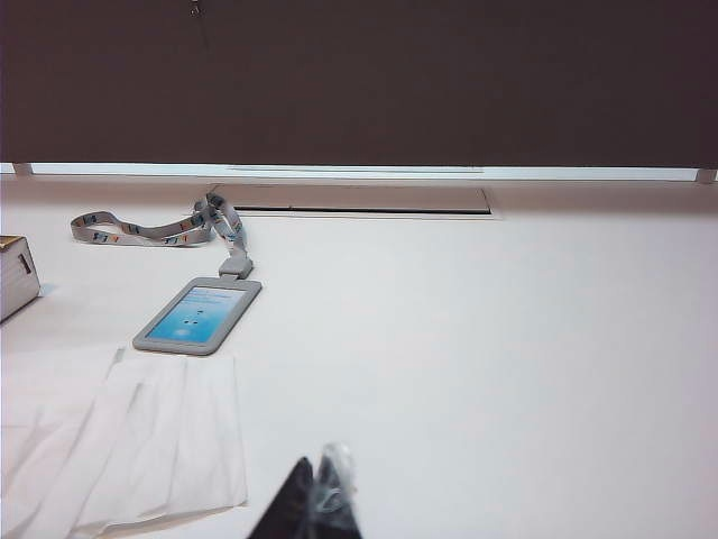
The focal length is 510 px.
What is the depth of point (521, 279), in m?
0.48
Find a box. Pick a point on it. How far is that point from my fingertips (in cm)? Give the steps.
Where the fingertips would meet: pixel (317, 466), depth ≈ 9.6 cm
Box: pixel (18, 285), depth ≈ 43.7 cm
Ahead = object depth − fingertip depth = 43.7 − 9.6 = 34.1 cm
Right of the fingertips ≈ -28.7 cm
Down from the fingertips ≈ -2.2 cm
Straight-line distance = √(ahead² + right² + down²) = √(34.1² + (-28.7)² + (-2.2)²) = 44.6 cm
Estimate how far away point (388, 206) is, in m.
0.65
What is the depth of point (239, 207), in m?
0.66
